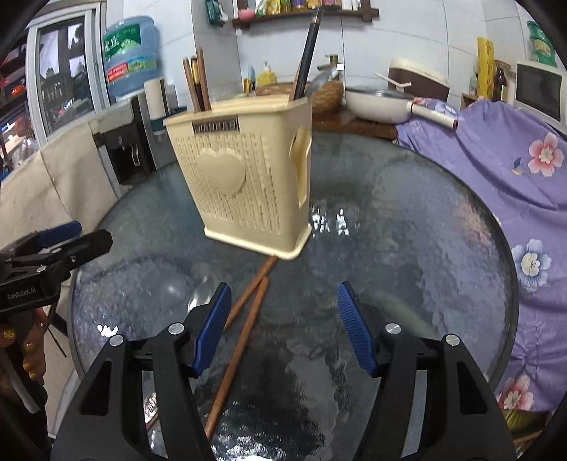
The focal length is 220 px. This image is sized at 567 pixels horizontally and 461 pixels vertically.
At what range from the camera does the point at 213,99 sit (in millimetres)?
813

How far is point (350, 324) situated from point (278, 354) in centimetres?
9.5

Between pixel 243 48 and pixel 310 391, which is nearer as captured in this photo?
pixel 310 391

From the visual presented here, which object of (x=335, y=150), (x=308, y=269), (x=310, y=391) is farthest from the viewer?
(x=335, y=150)

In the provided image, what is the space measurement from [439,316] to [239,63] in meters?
1.397

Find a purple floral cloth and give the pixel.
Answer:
[496,170]

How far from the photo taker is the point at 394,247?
0.236 meters

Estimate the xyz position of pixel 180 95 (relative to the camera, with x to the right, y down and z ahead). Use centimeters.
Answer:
(-48.1, -63.2, 80.7)

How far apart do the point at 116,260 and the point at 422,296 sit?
402 millimetres

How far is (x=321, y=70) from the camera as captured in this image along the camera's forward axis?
32.20 inches

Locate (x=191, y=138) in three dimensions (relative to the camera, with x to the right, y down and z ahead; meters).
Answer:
(-0.087, -0.086, 0.181)

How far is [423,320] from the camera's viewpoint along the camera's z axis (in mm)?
160

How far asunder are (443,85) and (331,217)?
3.104 ft

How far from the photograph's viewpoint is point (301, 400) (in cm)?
12.6

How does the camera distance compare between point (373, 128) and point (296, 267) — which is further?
point (373, 128)

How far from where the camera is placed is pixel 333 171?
396 millimetres

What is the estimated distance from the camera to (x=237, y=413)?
0.118 metres

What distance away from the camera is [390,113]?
2.049 ft
